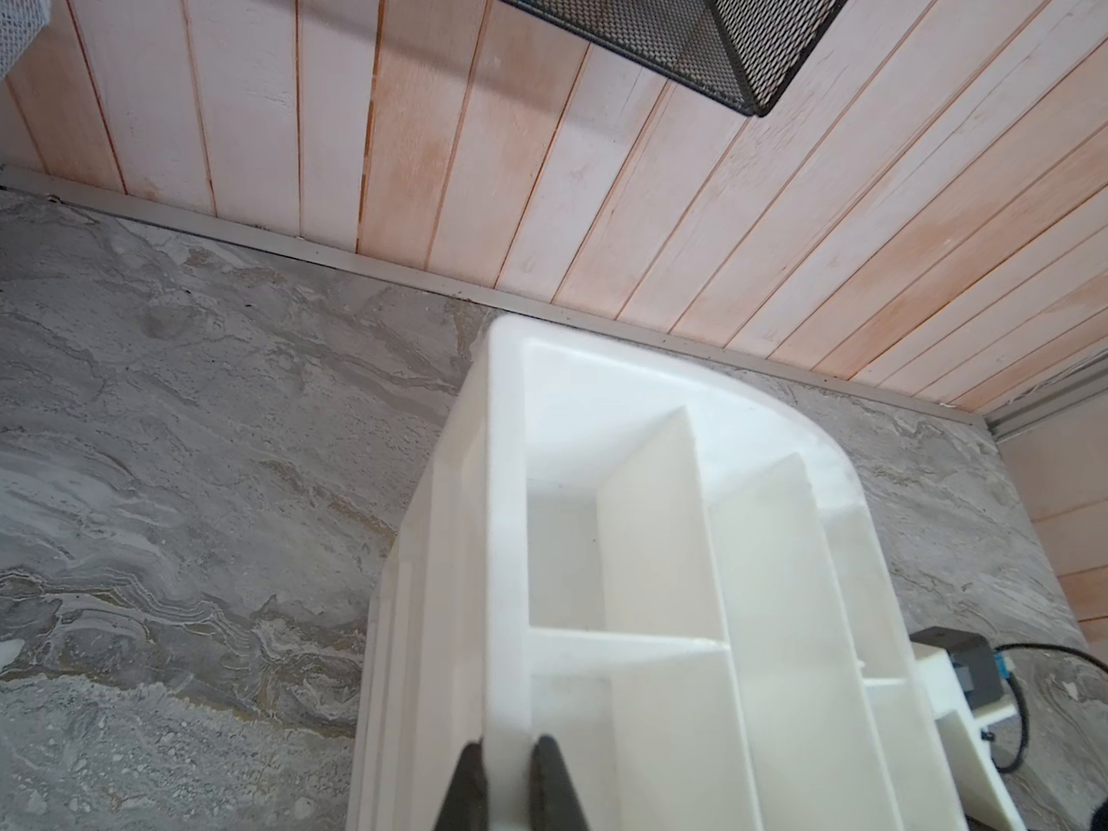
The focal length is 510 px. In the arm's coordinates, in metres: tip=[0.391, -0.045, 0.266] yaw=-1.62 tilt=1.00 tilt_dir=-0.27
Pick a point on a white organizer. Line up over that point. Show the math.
White organizer: pixel (734, 738)
Going straight down, the gripper lands at: (372, 766)
Gap right in the image ≈ 0.070 m
Gap up in the image ≈ 0.005 m
Image right, in the arm's axes = (cos(yaw), sin(yaw)) = (cos(-1.62), sin(-1.62)) = (-0.049, -0.999)
Image up, in the arm's axes = (-sin(yaw), cos(yaw)) = (0.999, -0.049)
Move = gap right × image right + gap up × image up = 0.070 × (-0.049, -0.999) + 0.005 × (0.999, -0.049) = (0.002, -0.070) m
Goal = tip + move = (0.391, -0.045) + (0.002, -0.070) = (0.393, -0.115) m
Length of the move = √(0.002² + (-0.070)²) = 0.070 m
Lined up already (within 0.02 m)? 0.070 ≥ 0.02, so no
